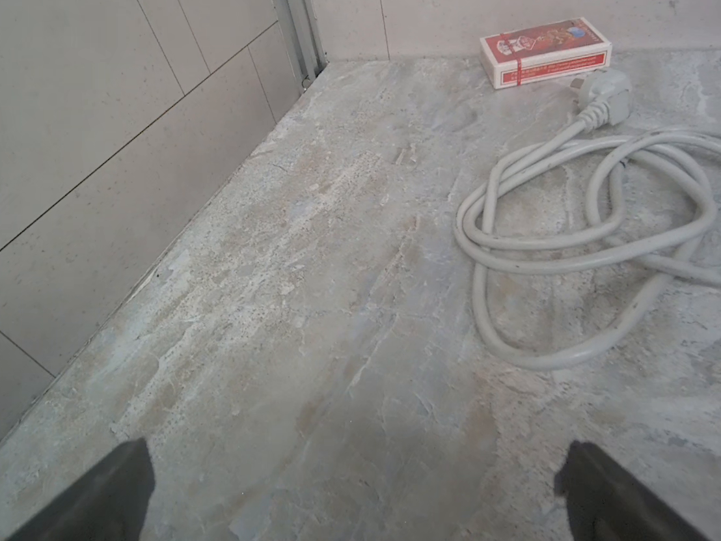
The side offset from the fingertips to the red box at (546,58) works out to one hundred fifty-six millimetres right.
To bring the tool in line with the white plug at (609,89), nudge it right.
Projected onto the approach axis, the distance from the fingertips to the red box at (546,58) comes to two hundred ninety-seven millimetres.
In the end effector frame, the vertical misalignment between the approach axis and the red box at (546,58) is thirty-three millimetres up.
